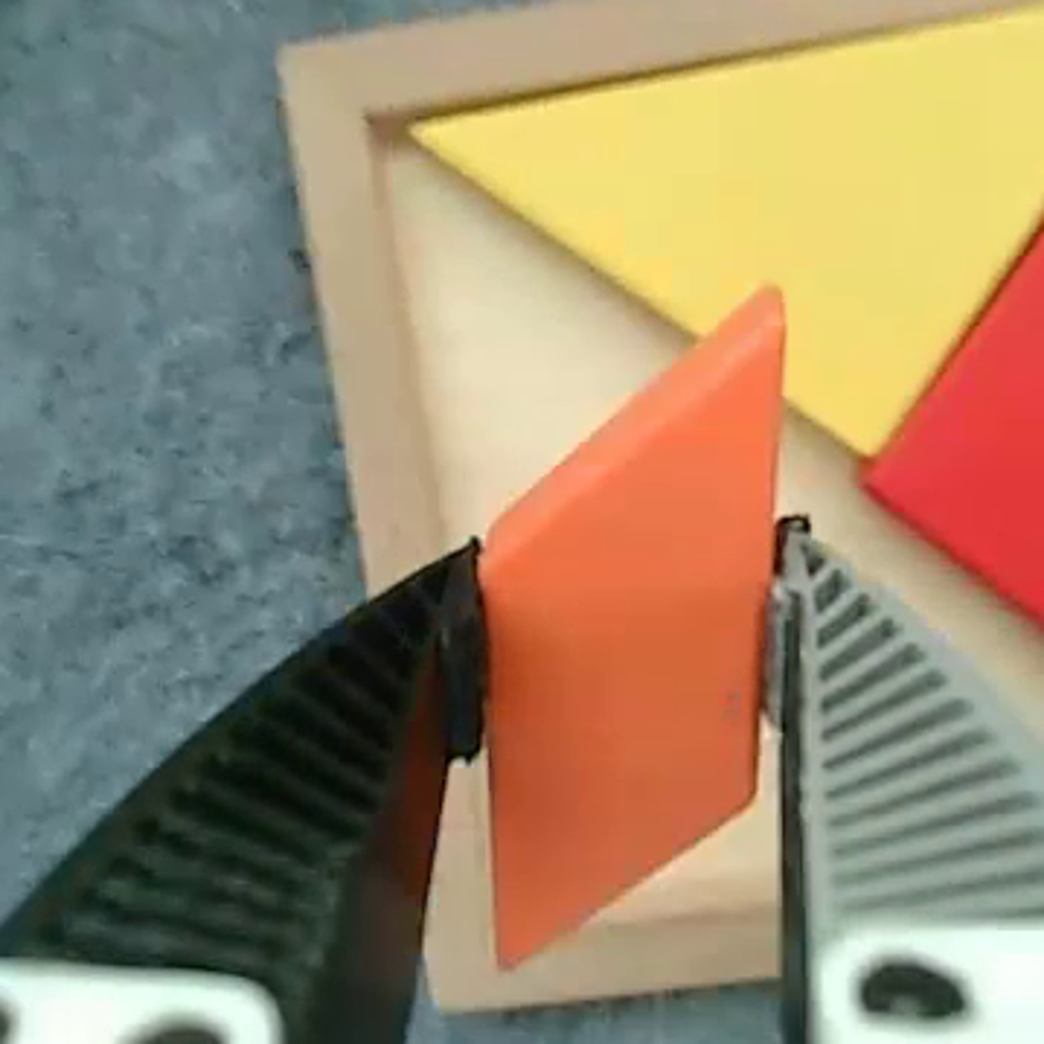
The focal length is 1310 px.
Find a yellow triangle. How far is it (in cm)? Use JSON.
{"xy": [873, 175], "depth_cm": 15.9}
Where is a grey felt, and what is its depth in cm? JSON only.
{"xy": [45, 498], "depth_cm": 17.6}
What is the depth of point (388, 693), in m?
0.11
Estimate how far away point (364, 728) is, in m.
0.10
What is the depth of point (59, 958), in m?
0.08
